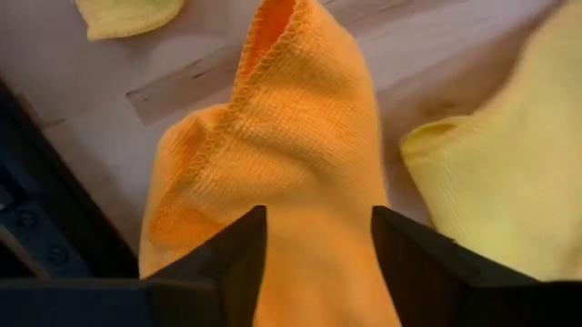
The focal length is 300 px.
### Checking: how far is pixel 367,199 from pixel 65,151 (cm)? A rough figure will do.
Looks like 14 cm.

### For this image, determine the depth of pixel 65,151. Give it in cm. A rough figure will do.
Somewhere near 14 cm.

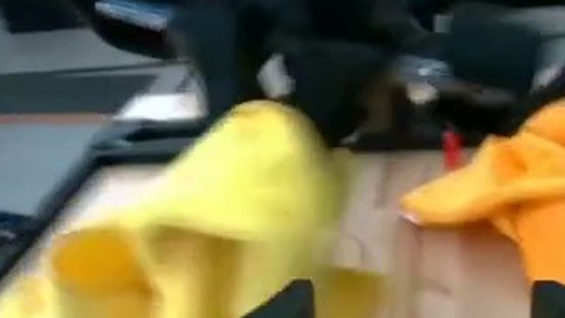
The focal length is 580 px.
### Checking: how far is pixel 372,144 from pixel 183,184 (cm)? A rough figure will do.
Looks like 46 cm.

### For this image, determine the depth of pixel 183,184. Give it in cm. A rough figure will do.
Somewhere near 21 cm.

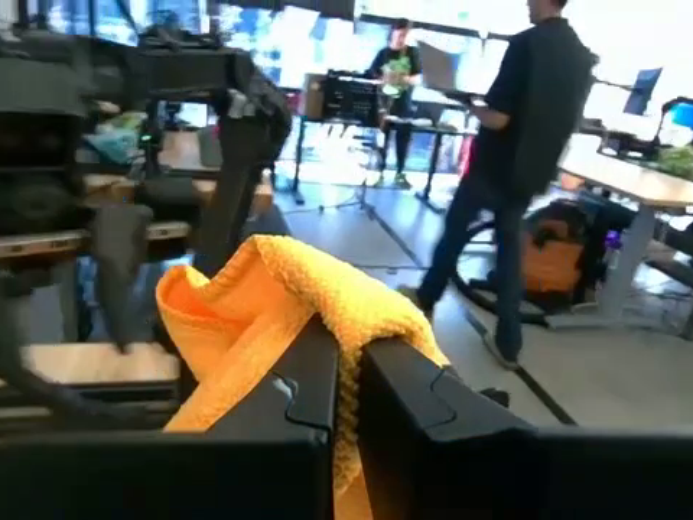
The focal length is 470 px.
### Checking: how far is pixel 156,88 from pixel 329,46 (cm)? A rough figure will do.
Looks like 420 cm.

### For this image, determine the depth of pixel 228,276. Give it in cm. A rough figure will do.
Somewhere near 13 cm.

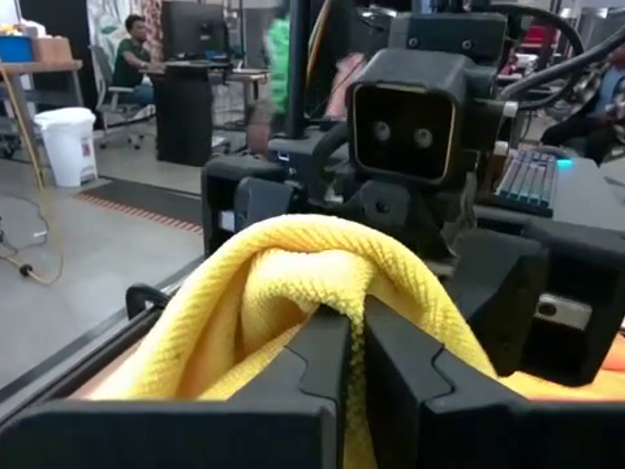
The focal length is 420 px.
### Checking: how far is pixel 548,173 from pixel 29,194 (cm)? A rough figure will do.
Looks like 390 cm.

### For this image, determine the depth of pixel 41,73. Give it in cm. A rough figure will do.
Somewhere near 392 cm.

